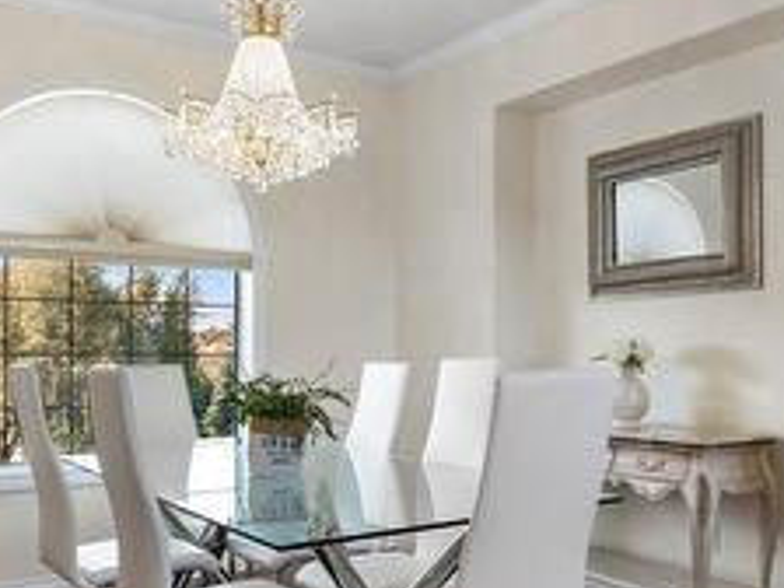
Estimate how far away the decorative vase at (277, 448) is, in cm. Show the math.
Endpoints: (246, 444), (306, 444)
Real span ≈ 20.4 cm
Span in the image = 306 − 246 = 60 px
Focal length ≈ 880 px
Distance = focal length × real span / span in the image = 880 × 20.4 / 60 = 299.2 cm
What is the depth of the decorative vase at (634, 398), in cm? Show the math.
Endpoints: (633, 369), (631, 428)
Real span ≈ 24.4 cm
Span in the image = √((633 − 631)² + (428 − 369)²) = 59 px
Distance = focal length × real span / span in the image = 880 × 24.4 / 59 = 363.9 cm
